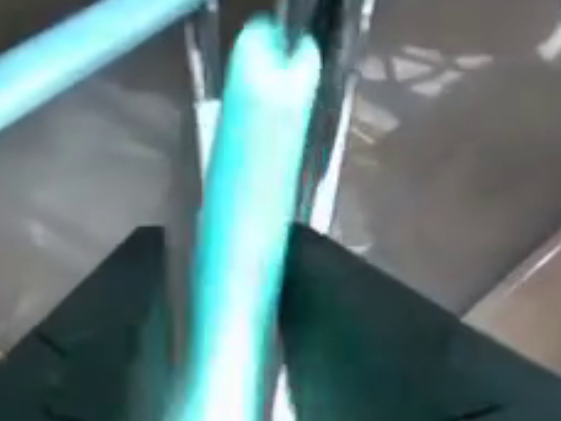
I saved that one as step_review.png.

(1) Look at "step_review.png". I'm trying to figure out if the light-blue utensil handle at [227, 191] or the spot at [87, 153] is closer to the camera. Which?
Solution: The light-blue utensil handle at [227, 191]
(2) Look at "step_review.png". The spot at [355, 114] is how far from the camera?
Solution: 143 millimetres
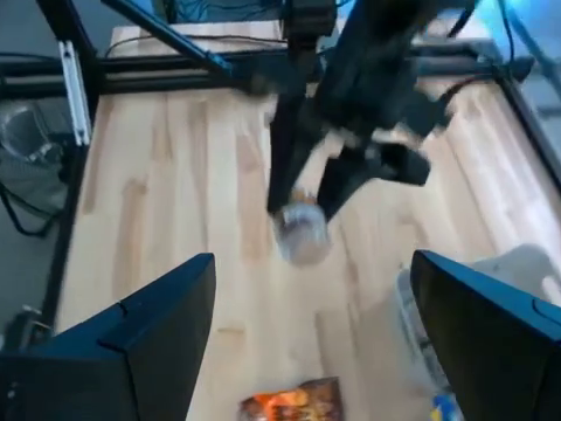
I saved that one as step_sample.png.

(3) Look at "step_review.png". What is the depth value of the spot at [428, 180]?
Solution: 151 millimetres
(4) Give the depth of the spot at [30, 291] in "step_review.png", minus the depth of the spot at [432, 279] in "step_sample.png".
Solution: 65 millimetres
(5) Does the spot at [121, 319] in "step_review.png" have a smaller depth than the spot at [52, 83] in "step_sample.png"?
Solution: Yes
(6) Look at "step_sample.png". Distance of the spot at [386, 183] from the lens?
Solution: 581 millimetres
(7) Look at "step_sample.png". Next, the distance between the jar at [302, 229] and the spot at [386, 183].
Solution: 322 millimetres
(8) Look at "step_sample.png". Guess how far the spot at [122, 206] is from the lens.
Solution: 552 millimetres
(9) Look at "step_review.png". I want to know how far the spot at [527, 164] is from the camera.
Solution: 151 millimetres
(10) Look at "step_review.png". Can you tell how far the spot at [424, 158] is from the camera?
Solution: 149 millimetres
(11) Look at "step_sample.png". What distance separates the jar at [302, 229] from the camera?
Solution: 298 millimetres
